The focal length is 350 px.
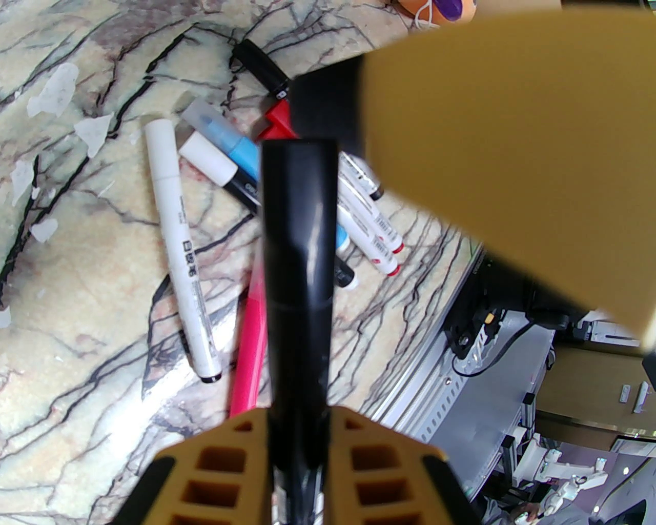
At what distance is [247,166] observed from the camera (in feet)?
0.601

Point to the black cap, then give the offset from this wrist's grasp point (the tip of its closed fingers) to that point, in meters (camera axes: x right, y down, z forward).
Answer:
[300,205], offset (0.005, -0.053, -0.036)

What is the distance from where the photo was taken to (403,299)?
283 millimetres

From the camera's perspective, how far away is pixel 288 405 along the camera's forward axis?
0.071 metres

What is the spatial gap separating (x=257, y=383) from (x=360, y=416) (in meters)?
0.123

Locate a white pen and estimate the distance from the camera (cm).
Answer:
(179, 241), 16.2 cm

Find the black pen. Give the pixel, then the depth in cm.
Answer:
[298,246], 5.8 cm

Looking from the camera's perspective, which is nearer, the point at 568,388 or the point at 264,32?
the point at 264,32

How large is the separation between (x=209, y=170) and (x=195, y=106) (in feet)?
0.122

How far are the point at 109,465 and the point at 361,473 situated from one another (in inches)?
7.03

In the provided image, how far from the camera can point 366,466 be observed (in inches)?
2.75

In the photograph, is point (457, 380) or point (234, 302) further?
point (457, 380)

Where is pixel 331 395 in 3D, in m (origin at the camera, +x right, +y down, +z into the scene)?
(0.025, 0.108, 0.243)

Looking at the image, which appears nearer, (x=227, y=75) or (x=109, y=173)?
(x=109, y=173)

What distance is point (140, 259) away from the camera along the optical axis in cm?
16.4

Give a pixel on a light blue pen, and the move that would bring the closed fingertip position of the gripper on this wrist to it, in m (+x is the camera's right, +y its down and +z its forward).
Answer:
(236, 146), offset (-0.029, -0.103, 0.086)

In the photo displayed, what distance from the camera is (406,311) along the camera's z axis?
0.942 feet

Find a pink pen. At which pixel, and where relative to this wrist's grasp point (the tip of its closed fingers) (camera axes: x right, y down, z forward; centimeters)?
[250, 348], offset (-2.3, 1.0, 9.9)

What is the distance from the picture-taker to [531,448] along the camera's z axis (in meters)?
0.647

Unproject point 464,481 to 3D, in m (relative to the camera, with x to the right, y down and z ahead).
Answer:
(0.296, 0.408, 0.440)

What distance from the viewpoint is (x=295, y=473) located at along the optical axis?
77 mm

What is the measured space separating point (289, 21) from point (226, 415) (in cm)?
27.4
